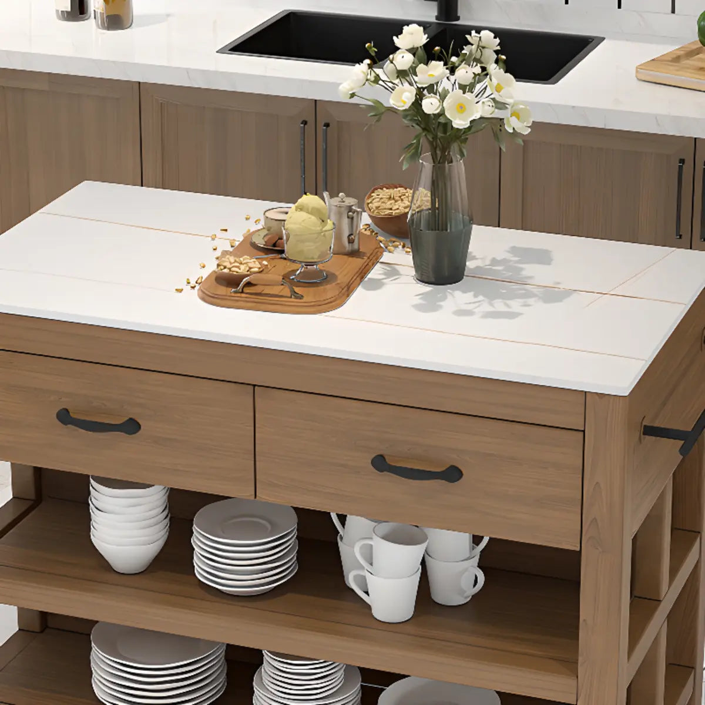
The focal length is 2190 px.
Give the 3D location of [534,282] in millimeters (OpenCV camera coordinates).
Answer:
(331, -127, 3984)

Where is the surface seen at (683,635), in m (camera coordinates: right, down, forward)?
(0.68, 0.59, 4.52)

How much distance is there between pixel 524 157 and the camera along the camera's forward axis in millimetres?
5900

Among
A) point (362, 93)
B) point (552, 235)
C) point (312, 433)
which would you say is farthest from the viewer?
point (362, 93)

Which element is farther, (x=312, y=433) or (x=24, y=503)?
(x=24, y=503)

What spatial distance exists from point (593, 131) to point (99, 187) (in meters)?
1.55

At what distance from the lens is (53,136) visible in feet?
21.7

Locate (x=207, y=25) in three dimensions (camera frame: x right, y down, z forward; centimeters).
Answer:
(-45, -101, 675)

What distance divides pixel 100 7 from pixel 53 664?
2565mm

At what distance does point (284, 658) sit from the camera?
415 centimetres

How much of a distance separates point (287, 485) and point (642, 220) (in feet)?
7.76

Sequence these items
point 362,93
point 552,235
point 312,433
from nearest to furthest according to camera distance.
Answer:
point 312,433
point 552,235
point 362,93

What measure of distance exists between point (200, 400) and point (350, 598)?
548mm

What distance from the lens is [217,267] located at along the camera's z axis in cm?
389

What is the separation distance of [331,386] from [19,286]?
0.69 m

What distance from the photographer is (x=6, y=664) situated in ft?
15.4

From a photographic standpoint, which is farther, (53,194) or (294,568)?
(53,194)

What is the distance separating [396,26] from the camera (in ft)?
22.6

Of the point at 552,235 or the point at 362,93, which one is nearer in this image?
the point at 552,235

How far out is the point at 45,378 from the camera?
12.6 feet

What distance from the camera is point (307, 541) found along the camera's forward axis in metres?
4.38

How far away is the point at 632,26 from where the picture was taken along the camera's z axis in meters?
6.62

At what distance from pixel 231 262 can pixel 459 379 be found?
621mm
